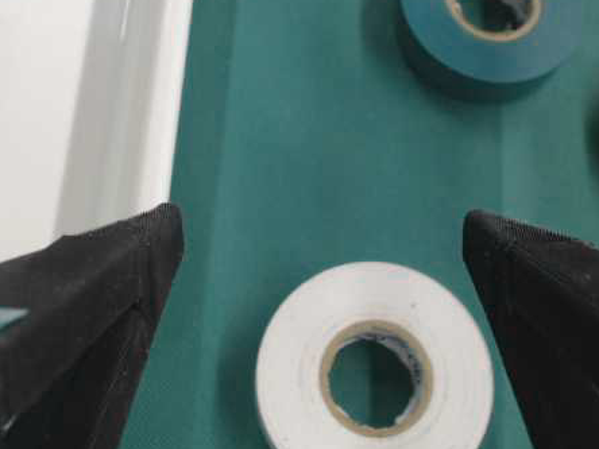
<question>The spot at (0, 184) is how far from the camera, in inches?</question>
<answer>roughly 11.6 in</answer>
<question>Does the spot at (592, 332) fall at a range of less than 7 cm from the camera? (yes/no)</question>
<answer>no</answer>
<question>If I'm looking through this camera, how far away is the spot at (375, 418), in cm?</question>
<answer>roughly 28.6 cm</answer>
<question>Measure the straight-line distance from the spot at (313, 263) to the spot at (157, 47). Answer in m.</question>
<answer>roughly 0.091 m</answer>
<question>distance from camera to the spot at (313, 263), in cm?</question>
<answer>roughly 30.1 cm</answer>
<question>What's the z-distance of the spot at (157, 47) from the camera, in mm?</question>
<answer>roughly 270 mm</answer>
